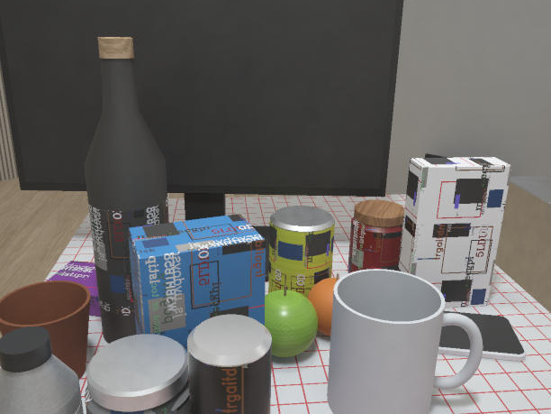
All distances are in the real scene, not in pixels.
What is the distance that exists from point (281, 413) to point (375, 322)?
5.06 inches

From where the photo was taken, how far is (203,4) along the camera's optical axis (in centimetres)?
62.9

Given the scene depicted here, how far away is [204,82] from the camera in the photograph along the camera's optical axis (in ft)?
2.166

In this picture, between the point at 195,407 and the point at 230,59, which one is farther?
the point at 230,59

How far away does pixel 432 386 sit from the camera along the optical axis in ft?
1.425

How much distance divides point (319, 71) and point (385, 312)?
0.324 m

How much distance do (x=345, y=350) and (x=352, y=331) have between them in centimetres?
2.2

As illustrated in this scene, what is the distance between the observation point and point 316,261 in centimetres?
57.1

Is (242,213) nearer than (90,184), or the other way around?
(90,184)

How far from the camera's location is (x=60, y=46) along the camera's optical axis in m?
0.646

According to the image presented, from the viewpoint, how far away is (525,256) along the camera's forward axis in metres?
1.782

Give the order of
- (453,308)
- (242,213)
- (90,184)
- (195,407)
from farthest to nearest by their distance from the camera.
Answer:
1. (242,213)
2. (453,308)
3. (90,184)
4. (195,407)

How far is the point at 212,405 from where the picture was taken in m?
0.313

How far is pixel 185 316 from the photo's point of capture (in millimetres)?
406

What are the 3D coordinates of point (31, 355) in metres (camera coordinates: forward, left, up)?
(0.314, 0.148, -0.090)

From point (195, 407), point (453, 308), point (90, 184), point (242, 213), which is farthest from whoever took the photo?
point (242, 213)

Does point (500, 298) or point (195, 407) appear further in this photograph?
point (500, 298)

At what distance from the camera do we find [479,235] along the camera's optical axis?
0.588 metres

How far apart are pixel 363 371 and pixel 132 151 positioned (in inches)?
10.83

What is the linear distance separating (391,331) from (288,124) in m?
0.359

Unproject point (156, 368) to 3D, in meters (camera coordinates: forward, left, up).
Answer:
(0.337, 0.078, -0.105)

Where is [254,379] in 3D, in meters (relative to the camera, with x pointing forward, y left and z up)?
(0.311, 0.013, -0.103)

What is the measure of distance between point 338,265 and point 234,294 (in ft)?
1.060
